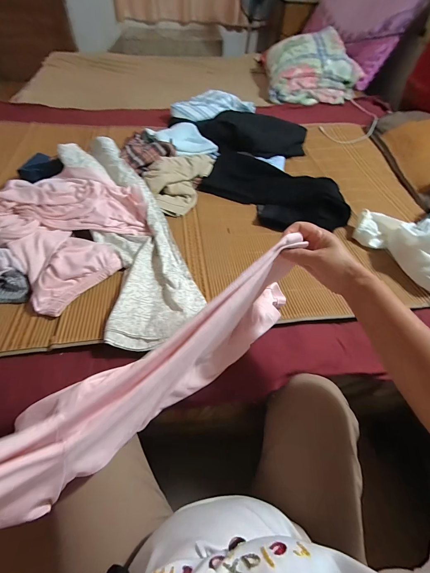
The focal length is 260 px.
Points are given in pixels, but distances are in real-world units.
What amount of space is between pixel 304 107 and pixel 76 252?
136.9cm

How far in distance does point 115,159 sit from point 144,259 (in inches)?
15.45

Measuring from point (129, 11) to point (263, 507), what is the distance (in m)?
3.026

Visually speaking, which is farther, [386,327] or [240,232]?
[240,232]

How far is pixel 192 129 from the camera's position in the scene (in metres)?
0.949

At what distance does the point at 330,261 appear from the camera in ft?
1.217

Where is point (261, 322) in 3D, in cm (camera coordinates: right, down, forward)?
(8.9, 6.9, 50.7)

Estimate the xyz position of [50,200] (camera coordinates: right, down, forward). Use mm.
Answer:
(-407, -213, 648)

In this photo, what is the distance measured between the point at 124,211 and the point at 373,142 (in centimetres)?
106.9

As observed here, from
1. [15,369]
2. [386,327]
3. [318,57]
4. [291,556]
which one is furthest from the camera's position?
[318,57]

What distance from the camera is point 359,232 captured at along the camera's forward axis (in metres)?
0.714

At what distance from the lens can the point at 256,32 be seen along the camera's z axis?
212.2 cm

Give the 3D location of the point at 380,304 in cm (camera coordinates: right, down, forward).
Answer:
(22.3, 2.5, 35.4)

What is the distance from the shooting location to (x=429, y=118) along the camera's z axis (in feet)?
3.433

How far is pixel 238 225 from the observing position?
0.754 meters

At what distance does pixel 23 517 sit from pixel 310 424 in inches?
15.08

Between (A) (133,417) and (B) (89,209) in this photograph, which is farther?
(B) (89,209)

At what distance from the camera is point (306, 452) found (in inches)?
15.89

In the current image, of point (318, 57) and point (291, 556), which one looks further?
point (318, 57)

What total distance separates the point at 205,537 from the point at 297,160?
1119 millimetres

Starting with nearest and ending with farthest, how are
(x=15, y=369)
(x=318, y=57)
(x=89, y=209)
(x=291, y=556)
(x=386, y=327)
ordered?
1. (x=291, y=556)
2. (x=386, y=327)
3. (x=15, y=369)
4. (x=89, y=209)
5. (x=318, y=57)

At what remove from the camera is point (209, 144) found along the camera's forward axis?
0.942 metres

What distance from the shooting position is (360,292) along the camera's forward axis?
0.367 meters
